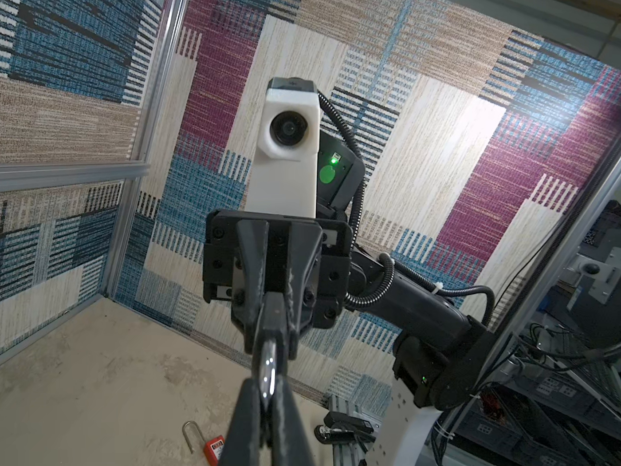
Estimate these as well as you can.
Checking the surface at (268, 381) against the surface at (279, 33), the farther from the camera turns out to be the surface at (279, 33).
The z-distance from the camera to the surface at (424, 39) is 66.1cm.
The surface at (229, 198) appears at a camera distance of 76.8cm.
